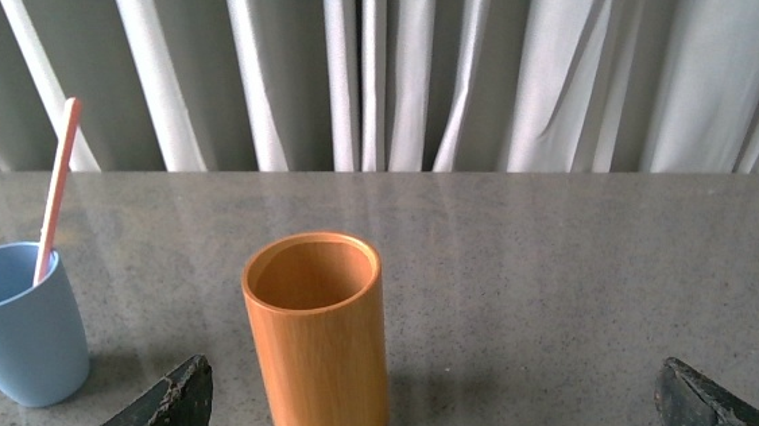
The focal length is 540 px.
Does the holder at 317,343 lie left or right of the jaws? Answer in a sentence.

Horizontally, the holder at 317,343 is offset from the gripper to the left.

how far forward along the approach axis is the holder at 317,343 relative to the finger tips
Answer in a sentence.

The forward distance from the fingertips along the gripper's pointing direction to the holder at 317,343 is 14.9cm.

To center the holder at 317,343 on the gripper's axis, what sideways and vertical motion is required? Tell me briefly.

Shift 4.7cm to the left and 11.8cm down.

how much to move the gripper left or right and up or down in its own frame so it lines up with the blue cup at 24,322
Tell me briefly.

Shift 24.4cm to the left and 14.2cm down.

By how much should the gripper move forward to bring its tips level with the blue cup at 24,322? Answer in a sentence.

To be level with the blue cup at 24,322, the gripper must still advance 19.7cm.

